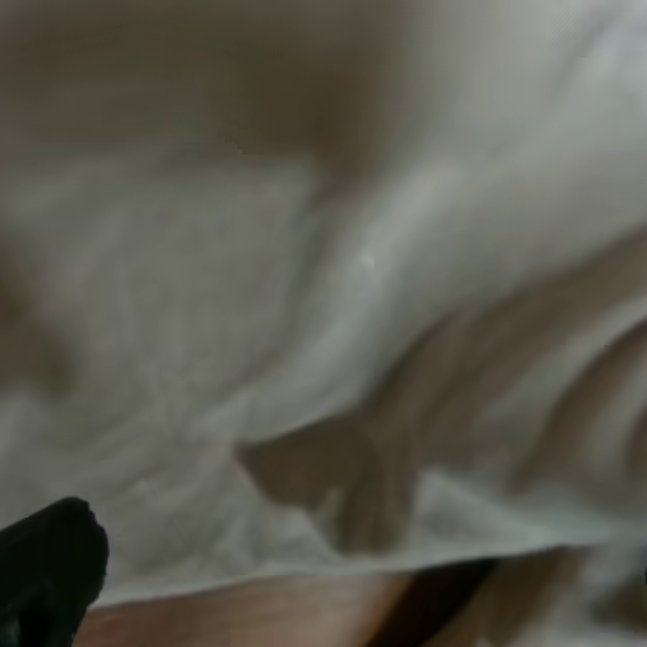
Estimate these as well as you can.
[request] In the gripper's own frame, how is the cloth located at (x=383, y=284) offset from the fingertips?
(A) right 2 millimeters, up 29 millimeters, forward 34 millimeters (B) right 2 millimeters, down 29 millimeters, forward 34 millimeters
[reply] (A) right 2 millimeters, up 29 millimeters, forward 34 millimeters
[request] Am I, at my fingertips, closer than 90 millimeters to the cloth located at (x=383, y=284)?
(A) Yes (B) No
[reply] (A) Yes
